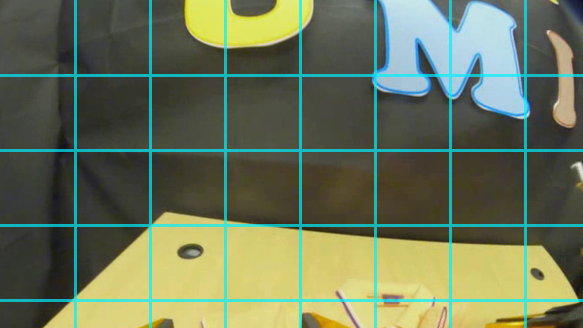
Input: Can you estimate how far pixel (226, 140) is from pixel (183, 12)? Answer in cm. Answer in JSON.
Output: {"result_cm": 41.7}
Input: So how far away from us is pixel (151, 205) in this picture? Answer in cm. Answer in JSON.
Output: {"result_cm": 66.8}
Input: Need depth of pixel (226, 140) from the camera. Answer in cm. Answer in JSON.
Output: {"result_cm": 62.3}
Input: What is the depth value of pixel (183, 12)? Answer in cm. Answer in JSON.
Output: {"result_cm": 58.0}
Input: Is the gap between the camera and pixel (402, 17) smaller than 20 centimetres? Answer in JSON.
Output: {"result": false}
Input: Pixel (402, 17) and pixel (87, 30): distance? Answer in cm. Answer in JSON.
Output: {"result_cm": 89.3}
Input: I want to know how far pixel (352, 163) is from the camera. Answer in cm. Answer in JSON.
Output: {"result_cm": 61.0}
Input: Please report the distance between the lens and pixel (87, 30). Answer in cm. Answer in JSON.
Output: {"result_cm": 59.3}
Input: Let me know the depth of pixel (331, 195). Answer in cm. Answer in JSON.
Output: {"result_cm": 62.7}
